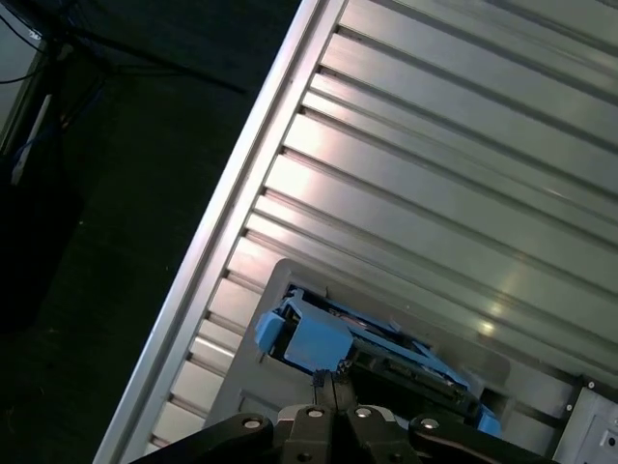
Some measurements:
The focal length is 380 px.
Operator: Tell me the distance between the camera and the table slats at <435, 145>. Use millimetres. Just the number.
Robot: 331
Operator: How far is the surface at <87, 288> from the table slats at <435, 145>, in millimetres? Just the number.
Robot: 1154
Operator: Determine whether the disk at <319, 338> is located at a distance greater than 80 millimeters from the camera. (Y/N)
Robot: Y.
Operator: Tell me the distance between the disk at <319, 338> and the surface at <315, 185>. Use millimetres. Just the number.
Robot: 184
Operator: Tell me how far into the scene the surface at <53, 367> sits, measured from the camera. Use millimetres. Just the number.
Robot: 1148
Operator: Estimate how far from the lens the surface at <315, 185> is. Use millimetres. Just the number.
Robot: 334
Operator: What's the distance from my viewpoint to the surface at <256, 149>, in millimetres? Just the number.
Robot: 336
